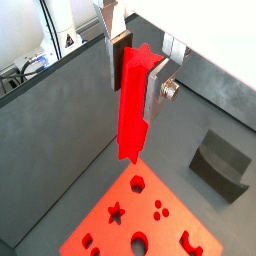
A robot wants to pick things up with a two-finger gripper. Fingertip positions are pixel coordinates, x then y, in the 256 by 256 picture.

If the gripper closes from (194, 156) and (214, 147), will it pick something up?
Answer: No

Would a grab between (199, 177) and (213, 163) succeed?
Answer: Yes

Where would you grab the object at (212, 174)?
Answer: [[198, 176], [214, 162]]

